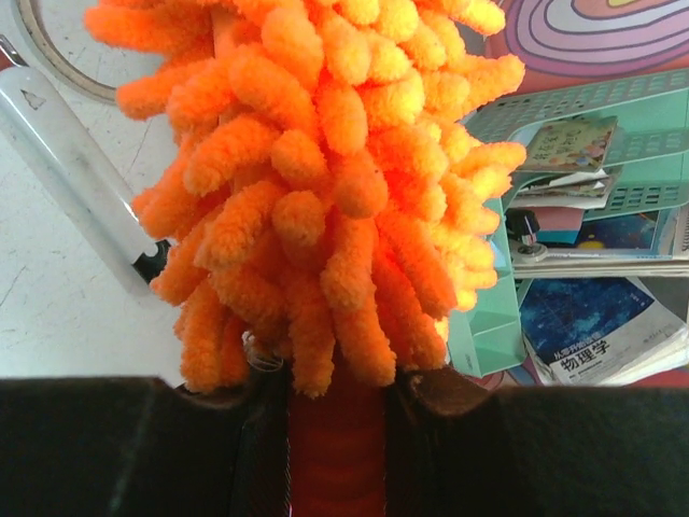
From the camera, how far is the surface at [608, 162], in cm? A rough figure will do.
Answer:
57 cm or so.
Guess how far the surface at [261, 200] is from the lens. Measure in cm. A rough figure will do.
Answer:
I'd say 8 cm.
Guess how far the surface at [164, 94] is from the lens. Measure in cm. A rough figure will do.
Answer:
It's about 9 cm away.
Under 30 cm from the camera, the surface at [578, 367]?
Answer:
No.
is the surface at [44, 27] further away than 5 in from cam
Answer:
Yes.
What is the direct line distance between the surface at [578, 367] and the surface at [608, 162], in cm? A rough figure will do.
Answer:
They're about 28 cm apart.
